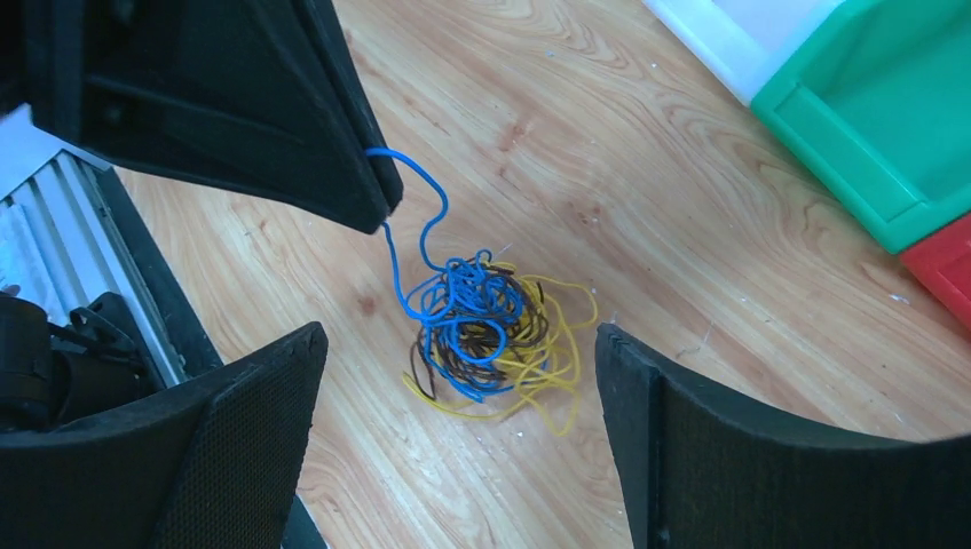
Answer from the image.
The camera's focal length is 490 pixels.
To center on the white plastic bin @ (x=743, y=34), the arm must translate right.
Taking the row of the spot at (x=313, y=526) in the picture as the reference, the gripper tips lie above it.
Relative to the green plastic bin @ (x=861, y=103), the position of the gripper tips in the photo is lower.
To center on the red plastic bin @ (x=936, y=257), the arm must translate right.
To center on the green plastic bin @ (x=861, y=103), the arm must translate right.
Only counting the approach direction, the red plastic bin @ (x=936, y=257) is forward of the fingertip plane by 8.4 cm.
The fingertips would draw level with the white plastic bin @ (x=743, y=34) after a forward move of 22.9 cm.
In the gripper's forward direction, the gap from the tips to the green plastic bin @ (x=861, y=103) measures 20.9 cm.
